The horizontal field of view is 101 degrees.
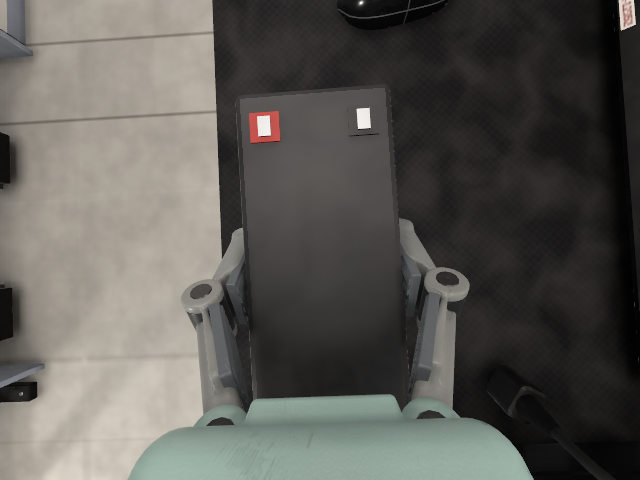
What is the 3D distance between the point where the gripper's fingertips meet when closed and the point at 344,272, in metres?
0.03

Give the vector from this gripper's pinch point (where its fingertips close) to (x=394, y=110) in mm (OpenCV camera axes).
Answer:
(67, -125, 107)

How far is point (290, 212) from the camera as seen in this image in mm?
108

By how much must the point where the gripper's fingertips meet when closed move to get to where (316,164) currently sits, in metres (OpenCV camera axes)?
(-0.003, -0.037, -0.028)

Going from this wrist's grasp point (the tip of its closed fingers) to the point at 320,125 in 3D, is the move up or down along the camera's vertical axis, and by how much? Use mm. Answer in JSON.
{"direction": "up", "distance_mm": 53}

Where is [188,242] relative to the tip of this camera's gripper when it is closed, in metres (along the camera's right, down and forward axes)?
(-0.490, 0.003, 0.850)

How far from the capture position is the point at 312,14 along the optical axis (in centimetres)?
24.8

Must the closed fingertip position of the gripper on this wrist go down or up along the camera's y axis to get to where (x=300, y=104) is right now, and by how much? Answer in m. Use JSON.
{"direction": "up", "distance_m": 0.062}

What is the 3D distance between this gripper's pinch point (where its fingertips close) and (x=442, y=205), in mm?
156

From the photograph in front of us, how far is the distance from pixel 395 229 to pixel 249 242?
5.9cm

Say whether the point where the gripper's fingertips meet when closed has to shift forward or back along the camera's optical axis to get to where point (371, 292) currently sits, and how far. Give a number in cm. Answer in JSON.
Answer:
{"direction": "back", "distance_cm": 2.9}

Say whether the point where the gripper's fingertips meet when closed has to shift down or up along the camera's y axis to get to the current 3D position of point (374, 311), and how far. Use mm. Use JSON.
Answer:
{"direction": "down", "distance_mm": 22}

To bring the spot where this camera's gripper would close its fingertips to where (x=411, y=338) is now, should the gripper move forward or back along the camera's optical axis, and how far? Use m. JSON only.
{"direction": "forward", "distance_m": 0.102}

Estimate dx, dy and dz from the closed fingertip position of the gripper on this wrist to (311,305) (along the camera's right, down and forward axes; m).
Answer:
(-0.005, 0.020, -0.029)

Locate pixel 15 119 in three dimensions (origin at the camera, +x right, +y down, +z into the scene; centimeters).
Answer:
(-116.3, -46.0, 101.5)

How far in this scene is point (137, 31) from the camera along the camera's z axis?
101.0 cm

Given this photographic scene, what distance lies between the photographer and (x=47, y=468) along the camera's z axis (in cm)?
98.2

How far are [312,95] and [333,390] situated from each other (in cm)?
12.0

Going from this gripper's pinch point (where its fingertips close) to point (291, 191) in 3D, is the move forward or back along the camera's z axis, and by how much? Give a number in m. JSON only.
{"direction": "back", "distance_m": 0.028}

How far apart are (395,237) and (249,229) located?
0.194 ft
